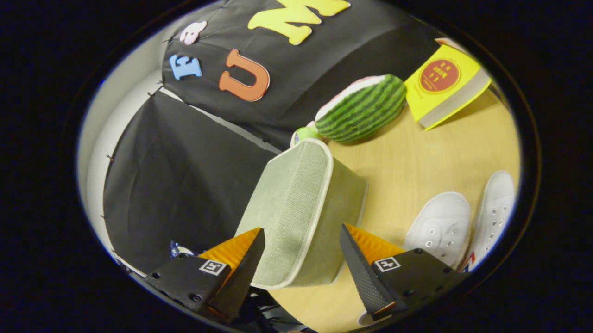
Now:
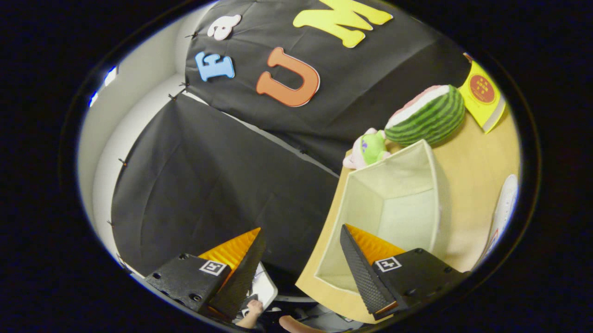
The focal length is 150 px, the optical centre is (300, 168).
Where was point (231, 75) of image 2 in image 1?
[199, 74]
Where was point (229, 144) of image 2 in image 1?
[198, 137]
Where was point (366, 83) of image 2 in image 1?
[312, 78]
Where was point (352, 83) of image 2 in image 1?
[298, 78]
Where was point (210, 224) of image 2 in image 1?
[185, 208]
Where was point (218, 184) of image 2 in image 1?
[190, 173]
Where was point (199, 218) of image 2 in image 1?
[176, 204]
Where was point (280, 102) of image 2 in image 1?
[239, 98]
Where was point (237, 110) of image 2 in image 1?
[205, 104]
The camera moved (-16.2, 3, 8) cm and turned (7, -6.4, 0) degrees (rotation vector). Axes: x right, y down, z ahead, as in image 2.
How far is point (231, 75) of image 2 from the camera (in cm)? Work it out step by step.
Same point in image 1: (199, 74)
Lens distortion: too large to triangulate
Depth by eye ~ 63.8 cm
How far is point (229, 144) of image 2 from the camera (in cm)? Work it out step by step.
Same point in image 1: (198, 137)
Lens distortion: too large to triangulate
Depth by eye ~ 85.9 cm
